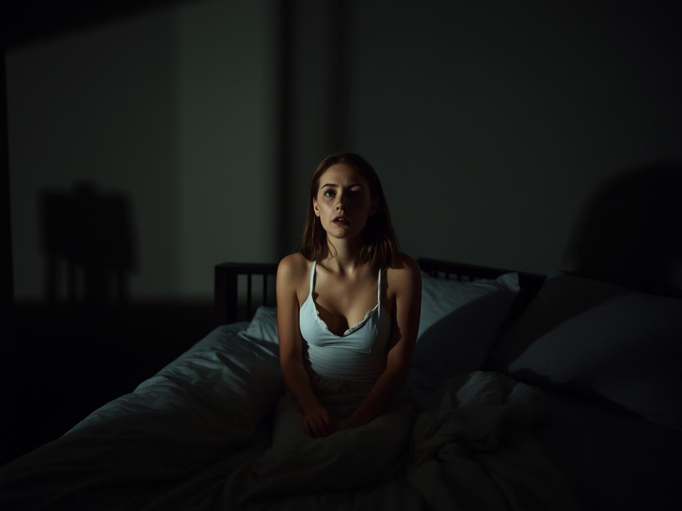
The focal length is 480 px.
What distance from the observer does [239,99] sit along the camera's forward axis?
6.89 ft

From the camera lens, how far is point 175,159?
2.13 meters

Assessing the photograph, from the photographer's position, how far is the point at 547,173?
1.71 m

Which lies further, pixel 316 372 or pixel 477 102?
pixel 477 102

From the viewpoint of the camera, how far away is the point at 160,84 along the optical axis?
2102 millimetres

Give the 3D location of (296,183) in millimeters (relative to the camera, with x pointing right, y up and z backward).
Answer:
(-193, 312, -2098)

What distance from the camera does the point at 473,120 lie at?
1.81 meters

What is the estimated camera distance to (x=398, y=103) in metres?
1.92

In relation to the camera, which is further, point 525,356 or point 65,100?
point 65,100

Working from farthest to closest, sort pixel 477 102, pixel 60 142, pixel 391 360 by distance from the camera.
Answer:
pixel 60 142
pixel 477 102
pixel 391 360

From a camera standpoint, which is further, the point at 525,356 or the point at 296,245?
the point at 296,245

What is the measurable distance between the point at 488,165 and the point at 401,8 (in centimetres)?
70

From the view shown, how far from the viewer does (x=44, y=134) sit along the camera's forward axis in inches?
83.3

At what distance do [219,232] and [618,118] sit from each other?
1.61 metres

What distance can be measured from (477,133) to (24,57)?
1.95 metres

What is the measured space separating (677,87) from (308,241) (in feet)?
4.07

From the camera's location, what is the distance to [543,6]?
1664 millimetres

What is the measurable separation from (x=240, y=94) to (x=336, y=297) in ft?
4.34

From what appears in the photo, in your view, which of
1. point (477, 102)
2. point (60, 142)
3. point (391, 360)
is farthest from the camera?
point (60, 142)

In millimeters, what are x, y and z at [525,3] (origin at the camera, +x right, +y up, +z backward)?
(647, 886, -1691)

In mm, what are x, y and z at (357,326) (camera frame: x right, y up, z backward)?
(36, -158, -1070)

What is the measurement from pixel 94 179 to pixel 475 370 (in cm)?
179

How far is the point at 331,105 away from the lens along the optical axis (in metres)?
2.01
